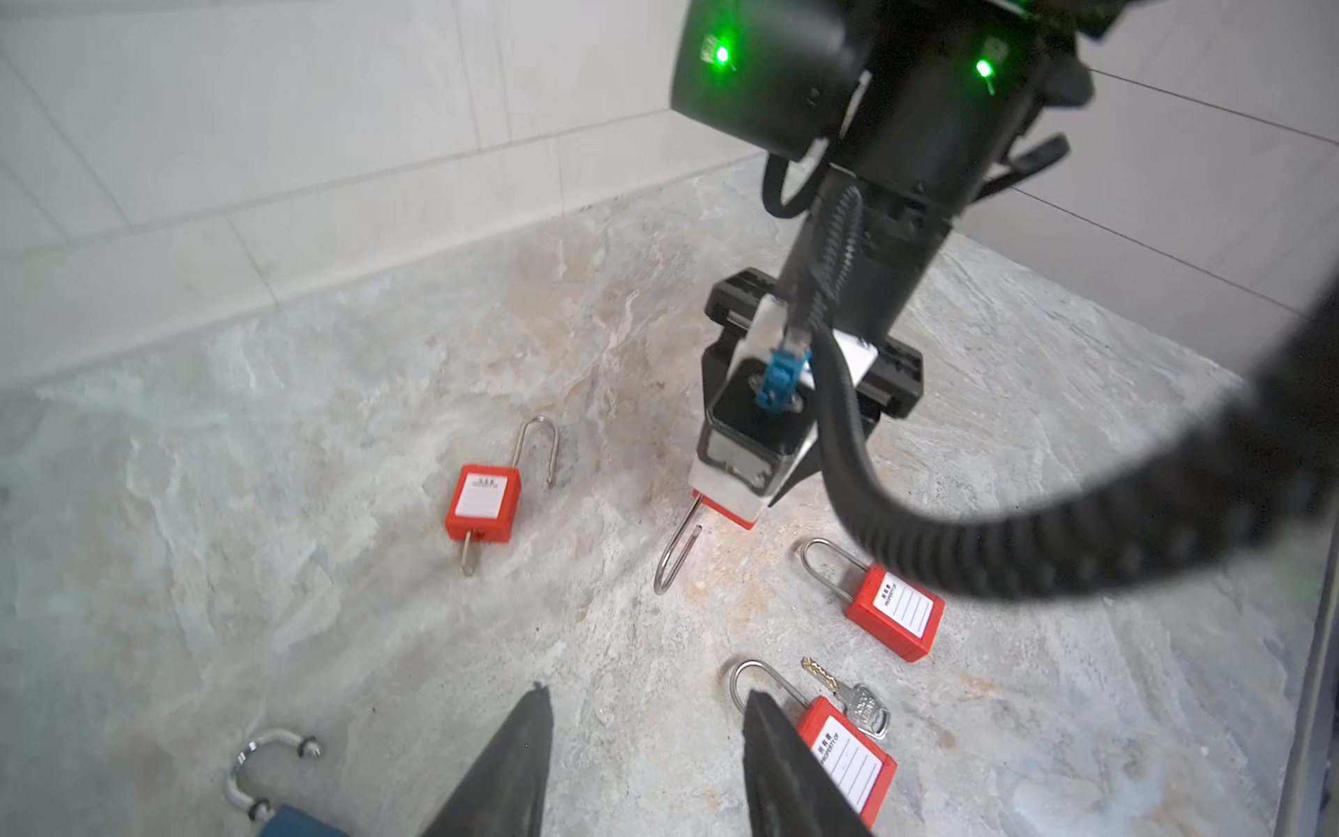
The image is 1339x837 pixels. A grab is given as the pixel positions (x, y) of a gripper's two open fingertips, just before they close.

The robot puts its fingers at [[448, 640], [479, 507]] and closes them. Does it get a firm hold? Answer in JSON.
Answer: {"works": false, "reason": "finger_hits_object"}

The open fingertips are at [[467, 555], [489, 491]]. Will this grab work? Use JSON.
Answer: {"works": false, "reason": "too_narrow"}

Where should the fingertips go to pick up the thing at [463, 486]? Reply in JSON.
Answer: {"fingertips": [[439, 519], [530, 527]]}

